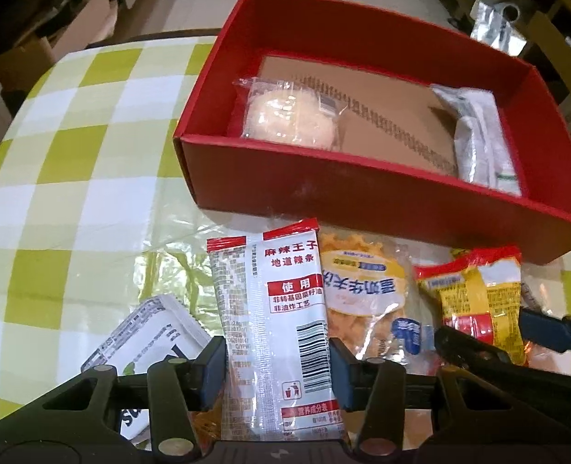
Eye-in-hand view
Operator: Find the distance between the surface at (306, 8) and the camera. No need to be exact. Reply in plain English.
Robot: The z-distance from the camera to the surface at (306, 8) is 246 mm.
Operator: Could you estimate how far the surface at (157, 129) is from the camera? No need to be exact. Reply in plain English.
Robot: The camera depth at the surface at (157, 129) is 244 mm.
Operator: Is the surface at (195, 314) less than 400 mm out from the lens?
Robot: Yes.
